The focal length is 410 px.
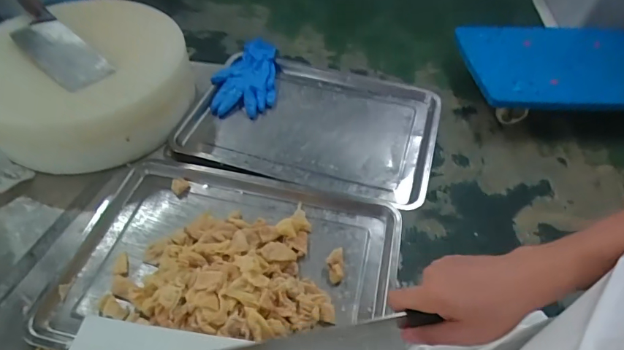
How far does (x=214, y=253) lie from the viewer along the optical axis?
1.995ft

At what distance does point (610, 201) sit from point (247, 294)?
1930 millimetres

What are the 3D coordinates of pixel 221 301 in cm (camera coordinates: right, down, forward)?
(-11.7, 16.2, 52.4)

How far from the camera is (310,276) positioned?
624 millimetres

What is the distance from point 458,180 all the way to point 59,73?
1.684m

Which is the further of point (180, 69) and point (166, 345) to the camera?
point (180, 69)

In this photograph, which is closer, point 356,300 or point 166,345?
point 166,345

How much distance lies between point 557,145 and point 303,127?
1.727 m

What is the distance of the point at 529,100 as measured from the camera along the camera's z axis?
2.121 m

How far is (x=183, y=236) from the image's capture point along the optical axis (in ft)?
2.132

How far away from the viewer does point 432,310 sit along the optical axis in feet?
1.165

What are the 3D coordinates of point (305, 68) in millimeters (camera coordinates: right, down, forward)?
(-17, -257, 990)

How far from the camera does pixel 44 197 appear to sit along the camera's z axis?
29.47 inches

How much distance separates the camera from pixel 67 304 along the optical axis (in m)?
0.594

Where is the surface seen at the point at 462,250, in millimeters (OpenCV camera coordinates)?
(593, 297, 1608)

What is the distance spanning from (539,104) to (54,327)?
7.404 ft

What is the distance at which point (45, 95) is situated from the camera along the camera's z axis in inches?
27.71

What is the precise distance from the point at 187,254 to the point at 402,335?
1.154ft

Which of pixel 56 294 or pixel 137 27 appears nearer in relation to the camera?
pixel 56 294

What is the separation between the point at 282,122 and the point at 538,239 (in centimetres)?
123.7

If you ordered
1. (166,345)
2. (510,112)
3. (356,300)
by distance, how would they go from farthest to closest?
1. (510,112)
2. (356,300)
3. (166,345)

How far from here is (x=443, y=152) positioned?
6.895 ft

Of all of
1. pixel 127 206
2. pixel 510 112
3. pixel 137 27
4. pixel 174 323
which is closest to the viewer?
pixel 174 323
